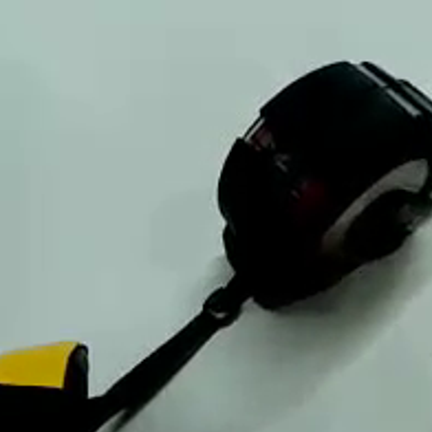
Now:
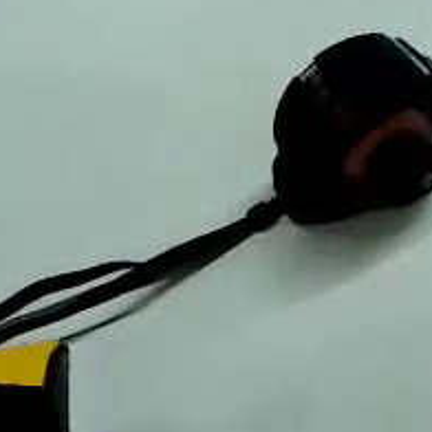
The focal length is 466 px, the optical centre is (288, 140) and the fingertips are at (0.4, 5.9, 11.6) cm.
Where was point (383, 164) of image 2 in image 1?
[364, 227]
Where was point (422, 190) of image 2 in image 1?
[407, 233]
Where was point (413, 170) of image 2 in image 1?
[398, 221]
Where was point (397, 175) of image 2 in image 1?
[380, 231]
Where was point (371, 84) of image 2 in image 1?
[345, 144]
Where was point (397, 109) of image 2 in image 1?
[383, 171]
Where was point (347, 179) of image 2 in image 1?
[325, 256]
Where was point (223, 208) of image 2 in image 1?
[175, 301]
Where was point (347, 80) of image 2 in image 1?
[311, 141]
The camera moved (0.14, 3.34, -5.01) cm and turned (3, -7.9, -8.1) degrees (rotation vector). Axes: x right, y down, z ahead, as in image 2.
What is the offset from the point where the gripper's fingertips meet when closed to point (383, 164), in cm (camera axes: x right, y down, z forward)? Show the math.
Match in image 1: (364, 227)
Lens distortion: small
Without the rotation = (364, 227) rotated by (-3, 7.9, 8.1) degrees = (417, 271)
Parallax in y = 271 − 164 = 107 px
Pixels from centre = 271 − 140 = 131 px
Depth = (focal length × move down − pixels from centre × move ahead) ÷ parallax = (466 × 3.34 − 131 × (-5.01)) ÷ 107 = (1556.44 − (-656.31)) ÷ 107 = 2212.75 ÷ 107 = 20.7 cm
Right of the camera = (x − centre x) × depth ÷ focal length = (383 − 288) × 20.7 ÷ 466 = 4.2 cm
Down from the camera = (y − centre y) × depth ÷ focal length = (164 − 140) × 20.7 ÷ 466 = 1.1 cm
From the fingertips = (right, down, depth) − fingertips = (4.2, 1.1, 20.7) − (0.4, 5.9, 11.6) = (3.8, -4.8, 9.1) cm
Is that point where the fingertips would close? no
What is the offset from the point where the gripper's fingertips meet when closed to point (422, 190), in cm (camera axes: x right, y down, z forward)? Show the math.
Match in image 1: (407, 233)
Lens distortion: small
Without the rotation = (407, 233) rotated by (-3, 7.9, 8.1) degrees = (463, 285)
Parallax in y = 285 − 190 = 95 px
Pixels from centre = 285 − 140 = 145 px
Depth = (focal length × move down − pixels from centre × move ahead) ÷ parallax = (466 × 3.34 − 145 × (-5.01)) ÷ 95 = (1556.44 − (-726.45)) ÷ 95 = 2282.89 ÷ 95 = 24.0 cm
Right of the camera ≈ 7.2 cm
Down from the camera ≈ 2.7 cm
From the fingertips = (right, down, depth) − fingertips = (7.2, 2.7, 24.0) − (0.4, 5.9, 11.6) = (6.8, -3.2, 12.4) cm
Is that point where the fingertips would close? no
